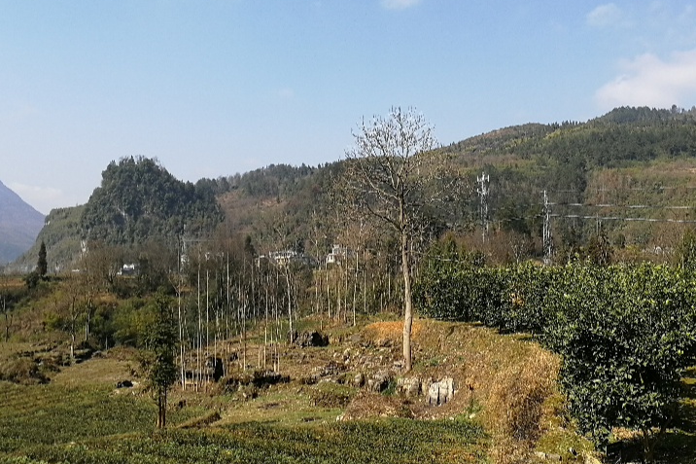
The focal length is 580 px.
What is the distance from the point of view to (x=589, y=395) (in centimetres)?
1521

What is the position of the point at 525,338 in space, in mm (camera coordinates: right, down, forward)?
(10876, 6498, 35141)

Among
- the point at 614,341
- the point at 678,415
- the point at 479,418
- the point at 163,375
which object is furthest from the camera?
the point at 163,375

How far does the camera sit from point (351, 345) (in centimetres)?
5041

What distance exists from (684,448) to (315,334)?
41.4 metres

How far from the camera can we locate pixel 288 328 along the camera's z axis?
68593mm

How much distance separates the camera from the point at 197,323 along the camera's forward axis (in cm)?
7150

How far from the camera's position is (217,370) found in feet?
155

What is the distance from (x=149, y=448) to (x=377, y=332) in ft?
104

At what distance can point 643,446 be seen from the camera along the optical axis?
52.6ft

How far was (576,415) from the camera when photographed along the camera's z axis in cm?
1559

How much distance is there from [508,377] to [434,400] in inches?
172

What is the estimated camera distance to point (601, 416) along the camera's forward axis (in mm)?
15137

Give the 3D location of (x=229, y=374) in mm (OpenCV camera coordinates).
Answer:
(-9195, 11085, 45412)

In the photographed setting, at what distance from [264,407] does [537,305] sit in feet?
54.6

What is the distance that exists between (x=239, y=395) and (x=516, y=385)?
21.0 meters

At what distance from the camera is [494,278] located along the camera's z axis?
1638 inches

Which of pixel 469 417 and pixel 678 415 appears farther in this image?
pixel 469 417

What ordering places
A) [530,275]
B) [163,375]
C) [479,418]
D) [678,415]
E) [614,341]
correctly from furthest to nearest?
[530,275] → [163,375] → [479,418] → [678,415] → [614,341]

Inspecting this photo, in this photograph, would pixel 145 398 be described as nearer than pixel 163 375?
No

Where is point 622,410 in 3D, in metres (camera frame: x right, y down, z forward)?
(7.14, 4.62, 14.87)

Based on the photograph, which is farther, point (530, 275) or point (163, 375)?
point (530, 275)

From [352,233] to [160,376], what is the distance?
4537 cm
